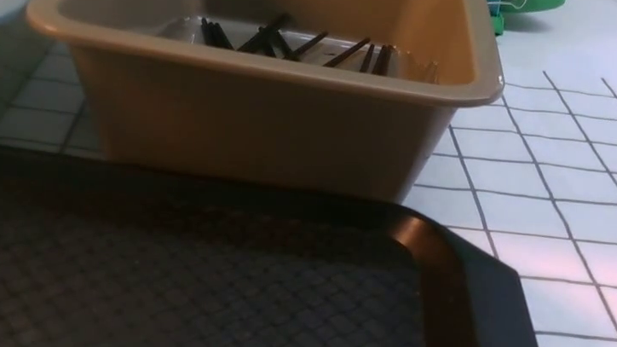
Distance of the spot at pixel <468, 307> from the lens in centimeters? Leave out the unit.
31.5

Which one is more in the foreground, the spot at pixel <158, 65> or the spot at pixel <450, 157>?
spot at pixel <158, 65>

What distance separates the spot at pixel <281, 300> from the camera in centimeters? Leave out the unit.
33.0

